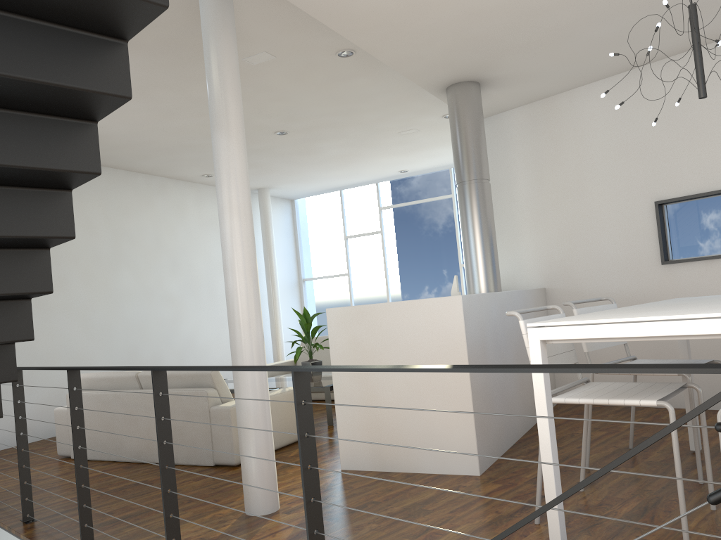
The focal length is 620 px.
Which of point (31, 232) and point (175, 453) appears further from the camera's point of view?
point (175, 453)

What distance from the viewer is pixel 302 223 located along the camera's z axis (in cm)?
865

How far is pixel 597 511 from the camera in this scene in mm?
2296

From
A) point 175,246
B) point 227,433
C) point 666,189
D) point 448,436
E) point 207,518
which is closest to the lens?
point 207,518

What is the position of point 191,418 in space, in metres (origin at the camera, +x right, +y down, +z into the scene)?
(-0.99, 0.78, 3.65)

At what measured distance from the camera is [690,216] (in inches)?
155

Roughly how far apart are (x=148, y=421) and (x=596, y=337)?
290cm

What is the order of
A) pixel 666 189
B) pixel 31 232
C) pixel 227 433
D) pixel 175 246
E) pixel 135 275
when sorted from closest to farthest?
pixel 31 232 → pixel 227 433 → pixel 666 189 → pixel 135 275 → pixel 175 246

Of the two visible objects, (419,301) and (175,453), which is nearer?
(419,301)

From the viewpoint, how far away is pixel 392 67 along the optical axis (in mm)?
3613

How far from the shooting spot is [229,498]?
2.92m

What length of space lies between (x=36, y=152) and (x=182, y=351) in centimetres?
498

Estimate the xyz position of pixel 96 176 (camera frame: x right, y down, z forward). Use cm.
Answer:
(-83, -35, 197)

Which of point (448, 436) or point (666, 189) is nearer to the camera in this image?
point (448, 436)

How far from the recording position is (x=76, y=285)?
5.55 meters

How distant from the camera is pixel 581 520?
2.22m

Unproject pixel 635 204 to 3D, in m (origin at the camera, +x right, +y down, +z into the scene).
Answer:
(1.80, -0.54, 4.08)

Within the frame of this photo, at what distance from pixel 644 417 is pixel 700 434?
857mm

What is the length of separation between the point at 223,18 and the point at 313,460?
2.06 metres

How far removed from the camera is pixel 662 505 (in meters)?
2.30

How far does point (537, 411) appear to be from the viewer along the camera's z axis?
6.51 feet

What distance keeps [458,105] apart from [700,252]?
1780 millimetres

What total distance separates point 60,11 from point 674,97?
3.59 m
